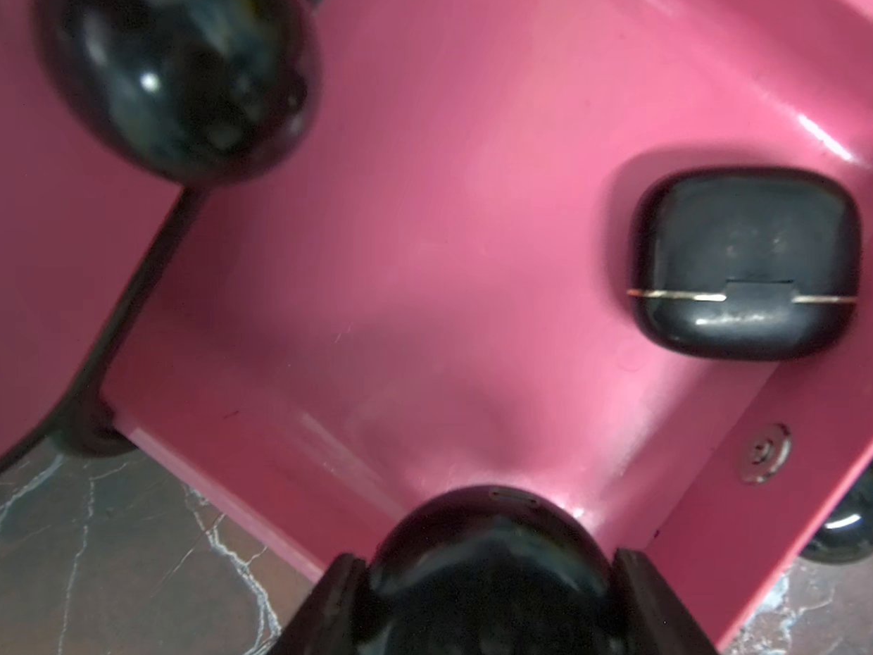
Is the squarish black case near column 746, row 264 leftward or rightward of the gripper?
right
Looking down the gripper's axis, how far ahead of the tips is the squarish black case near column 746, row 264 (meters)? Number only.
0.038
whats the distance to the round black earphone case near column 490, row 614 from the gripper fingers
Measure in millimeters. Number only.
26
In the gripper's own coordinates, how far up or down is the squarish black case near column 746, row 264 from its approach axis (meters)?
up 0.046
